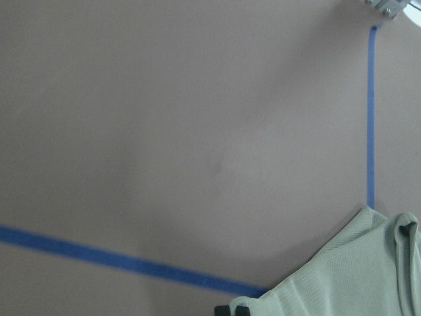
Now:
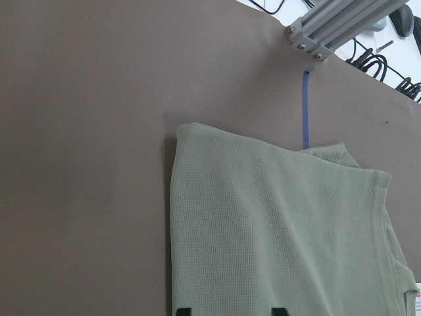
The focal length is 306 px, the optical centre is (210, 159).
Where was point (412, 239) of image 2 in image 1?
out of view
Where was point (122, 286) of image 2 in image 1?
[173, 197]
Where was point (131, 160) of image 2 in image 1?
[189, 87]
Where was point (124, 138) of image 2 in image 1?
[184, 67]
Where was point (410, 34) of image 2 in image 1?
out of view
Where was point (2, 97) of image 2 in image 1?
[82, 18]
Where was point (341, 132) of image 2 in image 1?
[411, 96]
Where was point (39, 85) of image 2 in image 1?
[112, 12]
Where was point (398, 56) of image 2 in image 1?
out of view
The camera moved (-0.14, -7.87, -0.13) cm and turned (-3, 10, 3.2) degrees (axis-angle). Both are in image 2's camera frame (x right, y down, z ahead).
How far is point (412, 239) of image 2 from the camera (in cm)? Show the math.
Same point in image 1: out of view, so can't triangulate
Depth ≈ 44.2 cm
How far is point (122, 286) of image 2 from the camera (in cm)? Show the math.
Same point in image 1: (173, 197)
Lens distortion: small
Corrected for the turn = (173, 197) rotated by (3, -10, -3.2) degrees = (119, 185)
Shift in y = 185 - 286 = -101 px
Pixels from centre = 185 - 159 = 26 px
Depth = (focal length * move down - pixels from centre * move ahead) / shift = (306 * (-7.87) - 26 * (-0.13)) / (-101) = (-2408.22 - (-3.38)) / (-101) = -2404.84 / (-101) = 23.8 cm
